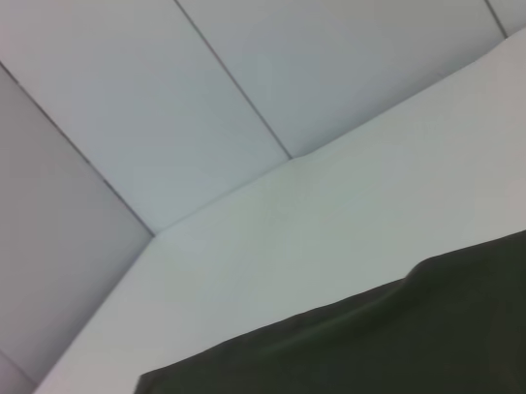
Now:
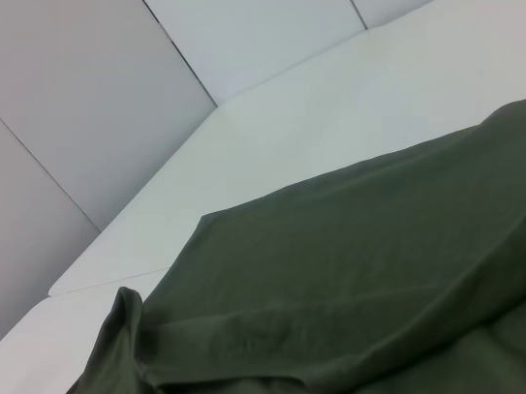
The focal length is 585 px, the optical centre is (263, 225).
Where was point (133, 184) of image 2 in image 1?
[69, 328]
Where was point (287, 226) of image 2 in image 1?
[227, 393]
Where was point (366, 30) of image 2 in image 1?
[290, 160]
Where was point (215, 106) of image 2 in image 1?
[152, 236]
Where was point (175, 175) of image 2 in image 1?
[113, 318]
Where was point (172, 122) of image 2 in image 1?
[108, 257]
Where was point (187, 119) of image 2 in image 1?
[123, 252]
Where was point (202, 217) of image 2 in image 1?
[142, 376]
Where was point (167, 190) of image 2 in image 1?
[104, 336]
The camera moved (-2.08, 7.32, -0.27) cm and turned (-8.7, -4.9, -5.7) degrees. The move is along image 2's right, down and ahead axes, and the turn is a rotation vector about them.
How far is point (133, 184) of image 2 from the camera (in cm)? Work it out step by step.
Same point in image 1: (69, 328)
Lens distortion: small
Without the rotation = (69, 328) rotated by (8.7, 4.9, 5.7) degrees = (121, 220)
Parallax in y = 220 − 184 = 36 px
Pixels from centre = 220 − 225 = -5 px
Depth = (focal length × move down − pixels from centre × move ahead) / parallax = (585 × 7.32 − (-5) × (-0.27)) / 36 = (4282.2 − 1.35) / 36 = 4280.85 / 36 = 118.9 cm
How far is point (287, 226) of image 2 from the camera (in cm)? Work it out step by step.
Same point in image 1: (227, 393)
Lens distortion: small
Without the rotation = (227, 393) rotated by (8.7, 4.9, 5.7) degrees = (266, 298)
Parallax in y = 298 − 226 = 72 px
Pixels from centre = 298 − 225 = 73 px
Depth = (focal length × move down − pixels from centre × move ahead) / parallax = (585 × 7.32 − 73 × (-0.27)) / 72 = (4282.2 − (-19.71)) / 72 = 4301.91 / 72 = 59.7 cm
